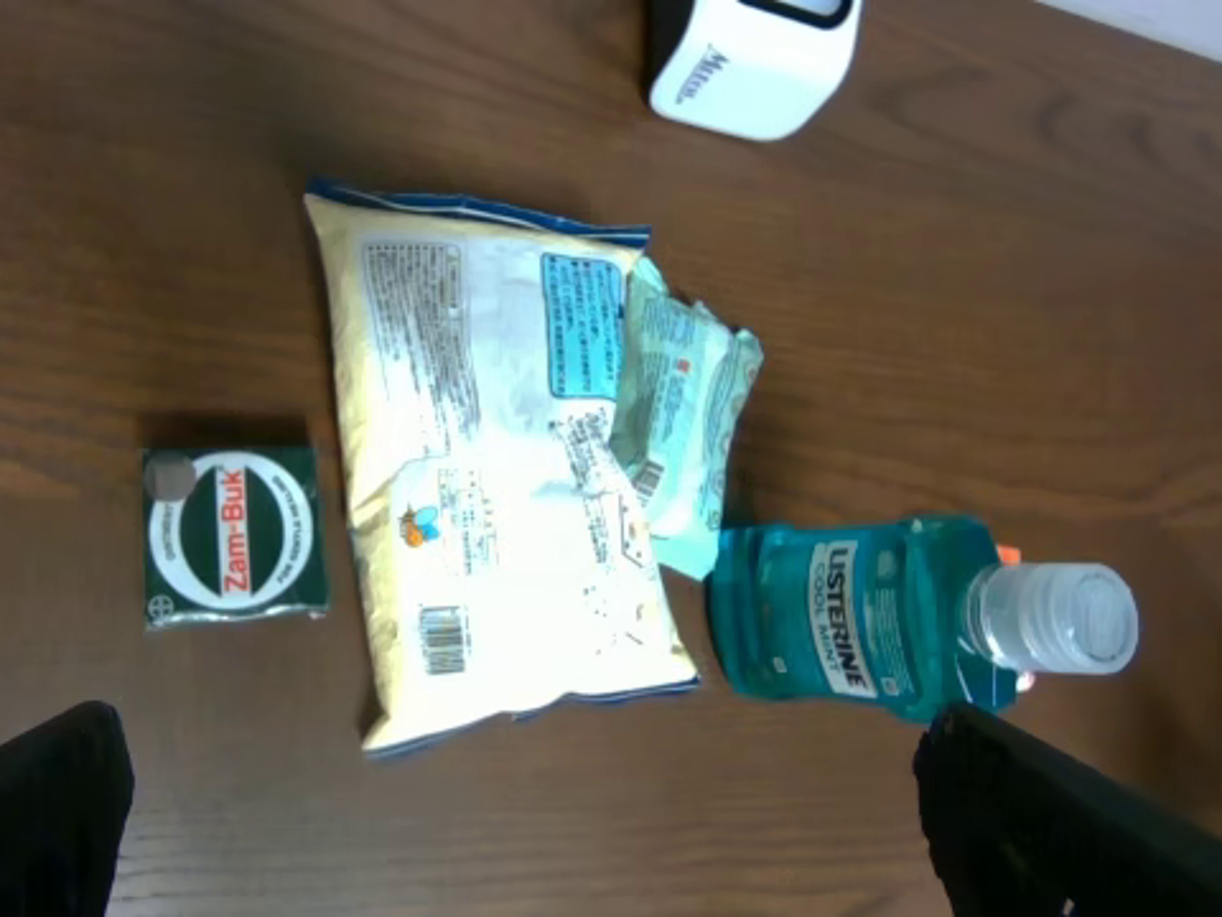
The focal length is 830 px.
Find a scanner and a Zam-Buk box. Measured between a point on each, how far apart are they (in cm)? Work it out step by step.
Scanner: pixel (752, 59), depth ≈ 38.0 cm
Zam-Buk box: pixel (227, 533), depth ≈ 29.1 cm
Offset across the image ≈ 29.8 cm
Depth offset = 38.0 - 29.1 = 8.9 cm
Total distance = sqrt(offset across the image^2 + depth offset^2) = sqrt(29.8^2 + 8.9^2) = 31.1 cm
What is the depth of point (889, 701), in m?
0.29
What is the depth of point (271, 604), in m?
0.29
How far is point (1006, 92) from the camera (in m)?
0.52
